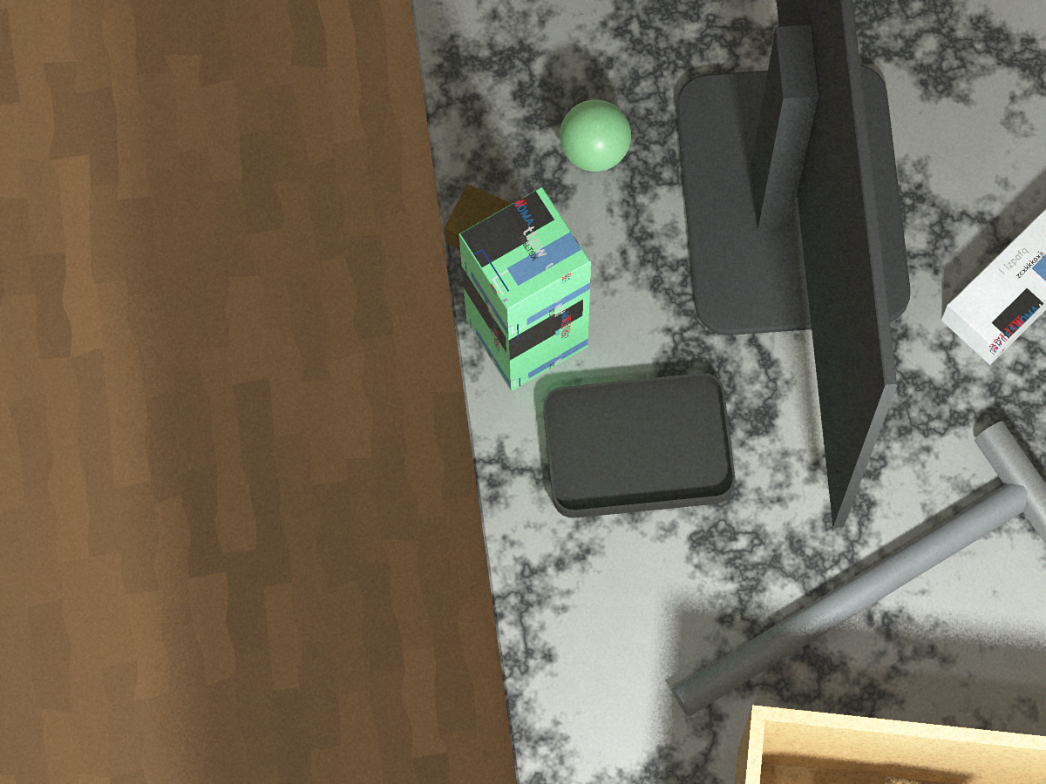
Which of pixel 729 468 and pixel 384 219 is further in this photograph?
pixel 384 219

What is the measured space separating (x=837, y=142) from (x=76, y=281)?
1368 millimetres

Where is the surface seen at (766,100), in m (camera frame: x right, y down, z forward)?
(0.181, -0.217, 2.185)

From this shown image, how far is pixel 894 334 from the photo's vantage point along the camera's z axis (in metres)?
2.312

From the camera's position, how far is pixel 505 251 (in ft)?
6.964

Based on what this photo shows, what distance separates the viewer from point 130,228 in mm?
3190

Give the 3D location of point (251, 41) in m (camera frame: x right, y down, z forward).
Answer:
(-0.301, -0.388, 3.253)

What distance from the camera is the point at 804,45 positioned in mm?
2081

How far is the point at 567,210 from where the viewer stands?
2.345 metres

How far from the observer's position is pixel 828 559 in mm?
2259

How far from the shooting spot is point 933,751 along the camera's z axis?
2092mm

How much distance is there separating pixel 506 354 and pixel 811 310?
23.3cm

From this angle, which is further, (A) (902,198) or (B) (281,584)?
(B) (281,584)

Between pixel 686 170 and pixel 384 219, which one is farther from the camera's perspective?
pixel 384 219

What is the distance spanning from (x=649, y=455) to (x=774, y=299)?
6.30 inches

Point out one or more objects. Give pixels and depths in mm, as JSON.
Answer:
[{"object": "tray", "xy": [638, 445], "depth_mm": 2284}, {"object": "monitor", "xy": [803, 219], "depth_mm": 2237}]

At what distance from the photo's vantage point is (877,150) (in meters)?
2.347

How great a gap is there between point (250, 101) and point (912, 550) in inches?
48.87
